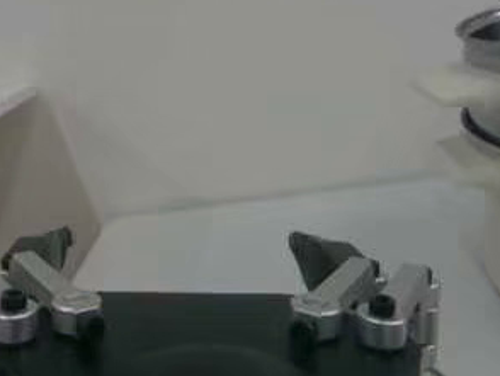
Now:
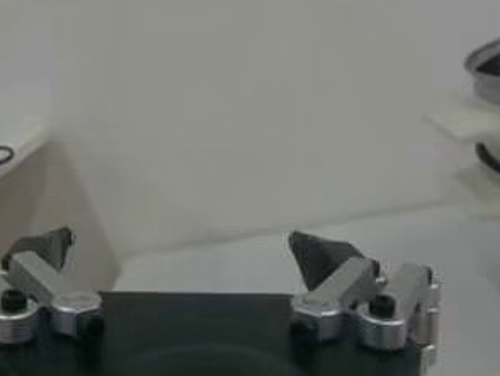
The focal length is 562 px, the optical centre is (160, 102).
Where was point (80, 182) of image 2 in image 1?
[64, 140]
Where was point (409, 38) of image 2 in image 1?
[401, 8]
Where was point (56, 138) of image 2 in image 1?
[41, 95]
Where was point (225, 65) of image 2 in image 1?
[215, 27]
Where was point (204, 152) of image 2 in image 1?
[190, 114]
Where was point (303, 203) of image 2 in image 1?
[286, 170]
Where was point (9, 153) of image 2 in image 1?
out of view
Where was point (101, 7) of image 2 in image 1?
out of view
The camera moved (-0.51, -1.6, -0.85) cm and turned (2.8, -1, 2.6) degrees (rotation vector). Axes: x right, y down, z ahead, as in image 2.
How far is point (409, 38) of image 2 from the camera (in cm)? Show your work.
Match in image 1: (401, 8)
Lens distortion: small
Without the rotation = (401, 8) rotated by (-2.8, 1, -2.6) degrees = (407, 24)
Shift in y = 24 - 38 = -14 px
Pixels from centre = 24 - 102 = -78 px
Depth = (focal length * move down - pixels from centre * move ahead) / shift = (562 * (-1.6) - (-78) * (-0.85)) / (-14) = (-899.2 - 66.3) / (-14) = -965.5 / (-14) = 69.0 cm
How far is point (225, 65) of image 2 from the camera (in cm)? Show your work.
Match in image 1: (215, 27)
Lens distortion: small
Without the rotation = (215, 27) rotated by (-2.8, 1, -2.6) degrees = (222, 52)
Shift in y = 52 - 65 = -13 px
Pixels from centre = 52 - 102 = -50 px
Depth = (focal length * move down - pixels from centre * move ahead) / shift = (562 * (-1.6) - (-50) * (-0.85)) / (-13) = (-899.2 - 42.5) / (-13) = -941.7 / (-13) = 72.4 cm
